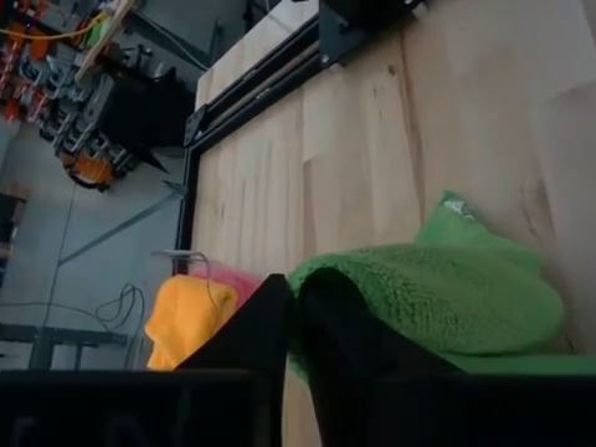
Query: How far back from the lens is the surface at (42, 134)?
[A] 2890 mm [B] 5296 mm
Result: [A]
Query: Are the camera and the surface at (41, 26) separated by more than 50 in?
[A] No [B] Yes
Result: [B]
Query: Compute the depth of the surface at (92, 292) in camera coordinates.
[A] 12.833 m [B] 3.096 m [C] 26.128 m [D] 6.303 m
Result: [B]
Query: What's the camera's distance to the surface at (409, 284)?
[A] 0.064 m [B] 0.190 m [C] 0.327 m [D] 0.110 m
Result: [D]
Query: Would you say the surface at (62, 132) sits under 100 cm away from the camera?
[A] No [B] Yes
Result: [A]
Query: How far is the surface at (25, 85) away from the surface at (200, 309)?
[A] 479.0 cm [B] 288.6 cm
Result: [B]
